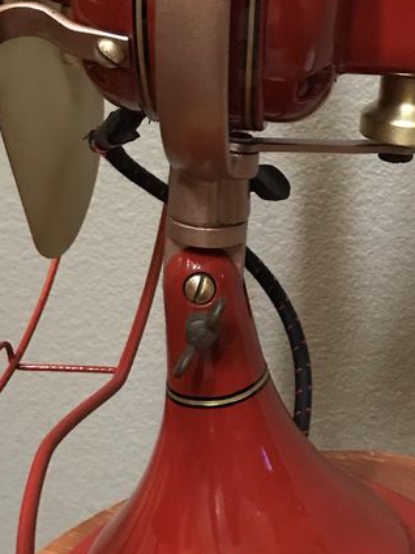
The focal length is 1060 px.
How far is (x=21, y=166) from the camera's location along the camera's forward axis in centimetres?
57

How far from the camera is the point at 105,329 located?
1030mm

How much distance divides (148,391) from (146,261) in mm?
145

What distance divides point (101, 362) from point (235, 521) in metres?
0.51

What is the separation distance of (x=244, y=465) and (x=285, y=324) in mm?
156

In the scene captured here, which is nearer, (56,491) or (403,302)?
(403,302)

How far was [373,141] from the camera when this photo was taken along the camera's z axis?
1.70 feet

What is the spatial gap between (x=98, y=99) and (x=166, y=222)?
126 millimetres

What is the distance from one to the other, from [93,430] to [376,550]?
1.85 ft

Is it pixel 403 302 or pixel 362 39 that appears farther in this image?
pixel 403 302

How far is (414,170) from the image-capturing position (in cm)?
82

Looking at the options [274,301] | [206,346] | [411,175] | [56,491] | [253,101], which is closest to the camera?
[253,101]

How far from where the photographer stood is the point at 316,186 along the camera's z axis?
33.7 inches

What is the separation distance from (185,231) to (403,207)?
0.34m

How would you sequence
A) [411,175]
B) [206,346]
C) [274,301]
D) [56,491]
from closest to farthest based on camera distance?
[206,346]
[274,301]
[411,175]
[56,491]

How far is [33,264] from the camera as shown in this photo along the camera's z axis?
1043 millimetres

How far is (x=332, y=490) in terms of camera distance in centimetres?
59

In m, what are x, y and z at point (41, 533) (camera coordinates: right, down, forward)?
(-0.18, 0.28, 1.23)

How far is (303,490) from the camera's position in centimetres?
57

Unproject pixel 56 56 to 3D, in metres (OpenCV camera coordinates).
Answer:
(-0.08, -0.12, 0.58)

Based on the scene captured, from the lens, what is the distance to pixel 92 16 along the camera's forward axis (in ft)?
1.47

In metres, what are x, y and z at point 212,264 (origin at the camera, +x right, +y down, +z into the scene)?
(0.00, -0.01, 0.55)
